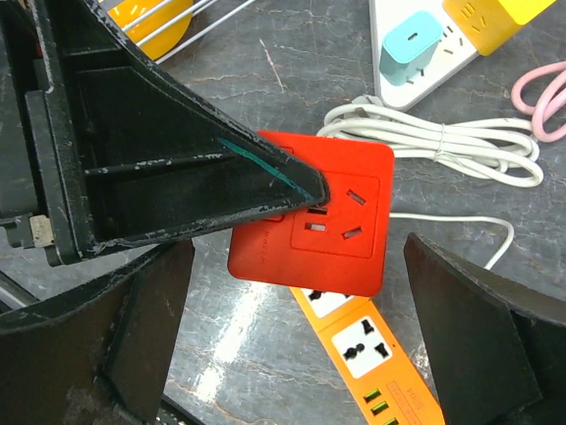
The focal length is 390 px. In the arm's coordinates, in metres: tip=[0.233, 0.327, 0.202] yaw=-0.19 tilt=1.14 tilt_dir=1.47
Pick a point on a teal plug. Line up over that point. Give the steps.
Teal plug: at (409, 45)
Where the gripper would land: (298, 243)
Gap right in the picture ≈ 0.061 m
Gap up in the picture ≈ 0.155 m
Picture right, in the arm's axes = (cos(yaw), sin(yaw)) = (cos(-0.19), sin(-0.19)) = (0.982, -0.189)
Picture up, in the arm's axes = (-sin(yaw), cos(yaw)) = (0.189, 0.982)
Move = gap right × picture right + gap up × picture up = 0.061 × (0.982, -0.189) + 0.155 × (0.189, 0.982) = (0.089, 0.141) m
Goal = tip + move = (0.233, 0.327) + (0.089, 0.141) = (0.322, 0.468) m
Distance to move = √(0.089² + 0.141²) = 0.167 m
Already lined up (within 0.02 m)? 0.167 ≥ 0.02, so no
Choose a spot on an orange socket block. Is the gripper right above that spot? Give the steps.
Orange socket block: at (391, 394)
Where the gripper would land: (298, 243)
Gap right in the picture ≈ 0.033 m
Gap up in the picture ≈ -0.088 m
Picture right, in the arm's axes = (cos(yaw), sin(yaw)) = (cos(-0.19), sin(-0.19)) = (0.982, -0.189)
Picture up, in the arm's axes = (-sin(yaw), cos(yaw)) = (0.189, 0.982)
Move = gap right × picture right + gap up × picture up = 0.033 × (0.982, -0.189) + (-0.088) × (0.189, 0.982) = (0.016, -0.093) m
Goal = tip + move = (0.233, 0.327) + (0.016, -0.093) = (0.249, 0.234) m
Distance to move = √(0.016² + (-0.093)²) = 0.094 m
Lined up (within 0.02 m)? 0.094 ≥ 0.02, so no
